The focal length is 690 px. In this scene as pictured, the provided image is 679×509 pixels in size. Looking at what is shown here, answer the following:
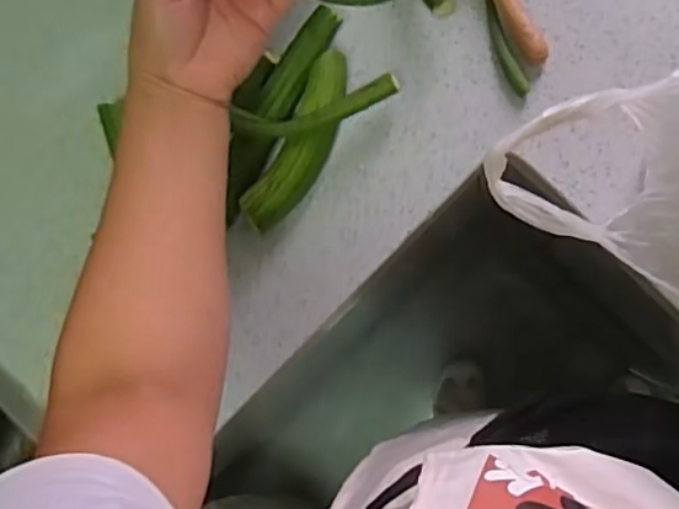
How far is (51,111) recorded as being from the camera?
2.090 ft

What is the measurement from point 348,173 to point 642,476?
1.075ft

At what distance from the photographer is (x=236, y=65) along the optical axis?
447 mm

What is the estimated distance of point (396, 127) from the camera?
1.893 feet

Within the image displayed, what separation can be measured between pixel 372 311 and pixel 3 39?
2.898 ft

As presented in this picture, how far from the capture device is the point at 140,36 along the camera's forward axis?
1.441 ft

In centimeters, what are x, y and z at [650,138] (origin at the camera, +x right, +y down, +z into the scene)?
(18.6, -7.0, 38.6)

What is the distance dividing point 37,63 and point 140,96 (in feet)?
0.768

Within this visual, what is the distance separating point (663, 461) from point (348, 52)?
40.3cm

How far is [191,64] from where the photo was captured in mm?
439

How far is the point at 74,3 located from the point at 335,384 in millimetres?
923

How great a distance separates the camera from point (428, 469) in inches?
12.86

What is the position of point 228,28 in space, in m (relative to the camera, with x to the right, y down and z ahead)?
(-0.061, -0.135, 0.442)

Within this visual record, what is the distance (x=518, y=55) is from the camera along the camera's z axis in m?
0.552

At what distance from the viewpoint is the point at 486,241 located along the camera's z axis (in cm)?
184.0

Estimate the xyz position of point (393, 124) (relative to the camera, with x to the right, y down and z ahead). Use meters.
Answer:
(0.049, -0.107, 0.578)

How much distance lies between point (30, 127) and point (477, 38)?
371mm

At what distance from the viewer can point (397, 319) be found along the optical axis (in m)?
1.409
